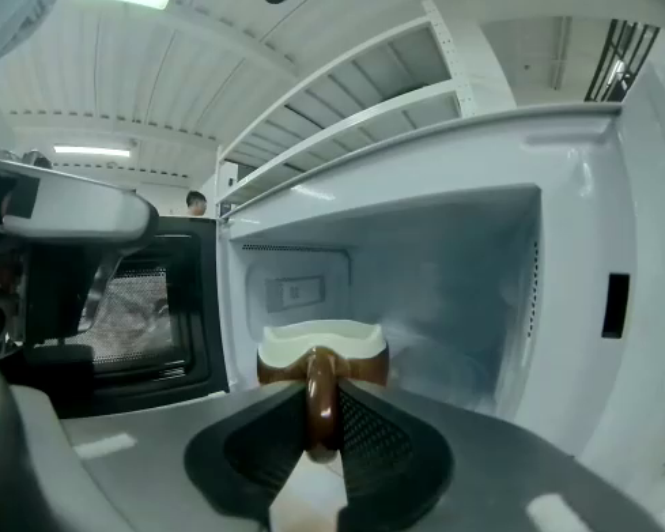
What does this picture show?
A black gripper holds a glossy brown and cream dish-like object by its handle in front of an open white microwave, with metal shelving and a white ceiling above.
Judge whether the spot at 318,212 lies more than 8 centimeters away from the camera.
Yes.
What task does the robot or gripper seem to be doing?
Moving a dish into or out of a microwave
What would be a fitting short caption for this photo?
Gripper holding a brown-and-cream item at an open microwave
Could you estimate how much farther the spot at 200,143 is from the camera than the spot at 214,280, in cm? Leave out the unit.
241.8
